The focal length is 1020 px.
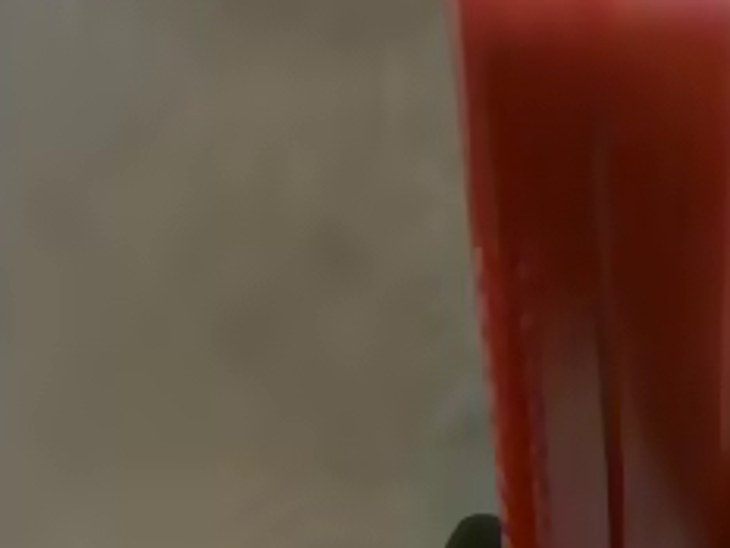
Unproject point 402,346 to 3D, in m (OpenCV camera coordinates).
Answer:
(0.013, 0.023, 0.339)

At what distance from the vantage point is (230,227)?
13.76 inches

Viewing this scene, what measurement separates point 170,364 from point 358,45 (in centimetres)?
13.1

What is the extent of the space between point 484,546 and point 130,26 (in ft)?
0.936

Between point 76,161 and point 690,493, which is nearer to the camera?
point 690,493

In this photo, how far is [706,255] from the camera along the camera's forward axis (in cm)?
6.6

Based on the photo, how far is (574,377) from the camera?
7.2 centimetres

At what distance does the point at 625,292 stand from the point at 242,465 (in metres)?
0.319

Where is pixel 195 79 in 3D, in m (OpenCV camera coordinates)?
(-0.051, -0.061, 0.338)

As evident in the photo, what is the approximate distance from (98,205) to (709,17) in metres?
0.324

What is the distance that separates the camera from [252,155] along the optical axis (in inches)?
13.34

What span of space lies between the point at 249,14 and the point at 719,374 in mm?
276

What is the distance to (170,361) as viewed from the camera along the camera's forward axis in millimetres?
373

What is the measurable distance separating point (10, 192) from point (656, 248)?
33.8 cm

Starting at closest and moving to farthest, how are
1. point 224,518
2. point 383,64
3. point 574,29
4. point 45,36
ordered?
point 574,29
point 383,64
point 45,36
point 224,518

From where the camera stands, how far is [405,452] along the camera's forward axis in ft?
1.149

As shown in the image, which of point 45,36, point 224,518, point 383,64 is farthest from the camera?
point 224,518

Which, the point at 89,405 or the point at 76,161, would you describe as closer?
the point at 76,161

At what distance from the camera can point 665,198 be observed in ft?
0.212

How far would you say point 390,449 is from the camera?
1.155 feet

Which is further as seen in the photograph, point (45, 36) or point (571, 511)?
point (45, 36)

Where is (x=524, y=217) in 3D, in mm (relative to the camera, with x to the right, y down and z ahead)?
(11, -4, 68)

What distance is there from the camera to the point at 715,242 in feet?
0.214
